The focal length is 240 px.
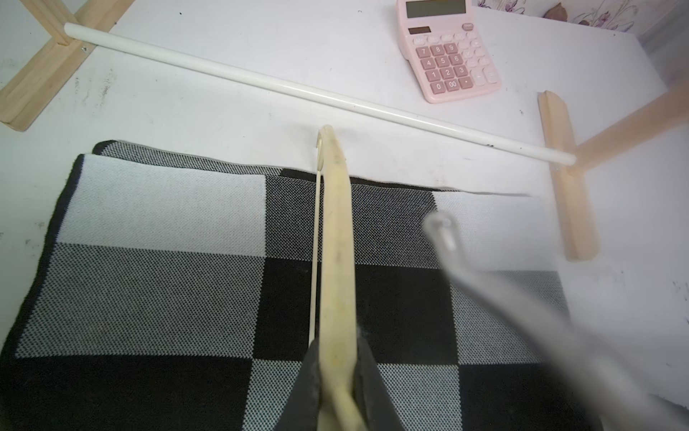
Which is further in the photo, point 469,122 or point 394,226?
point 469,122

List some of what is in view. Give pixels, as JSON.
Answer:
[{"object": "hanger", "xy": [337, 243]}]

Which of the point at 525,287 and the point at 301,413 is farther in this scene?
the point at 525,287

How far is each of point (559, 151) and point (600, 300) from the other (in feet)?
0.52

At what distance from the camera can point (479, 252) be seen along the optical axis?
0.794 feet

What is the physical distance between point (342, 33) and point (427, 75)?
13.5 centimetres

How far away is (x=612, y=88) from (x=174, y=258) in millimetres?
635

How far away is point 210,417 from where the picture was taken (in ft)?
0.56

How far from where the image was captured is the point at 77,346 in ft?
0.57

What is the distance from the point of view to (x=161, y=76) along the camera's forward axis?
0.909 feet

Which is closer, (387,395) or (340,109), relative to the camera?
(387,395)

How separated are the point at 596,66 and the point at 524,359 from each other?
0.47 metres

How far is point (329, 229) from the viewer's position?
0.10m

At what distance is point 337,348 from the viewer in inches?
3.12

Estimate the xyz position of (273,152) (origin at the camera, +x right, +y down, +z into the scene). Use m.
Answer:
(-0.072, -0.061, 0.262)

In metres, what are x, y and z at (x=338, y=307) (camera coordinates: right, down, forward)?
(-0.001, 0.031, 0.085)

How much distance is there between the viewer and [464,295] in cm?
22.4

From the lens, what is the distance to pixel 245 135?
0.867 feet
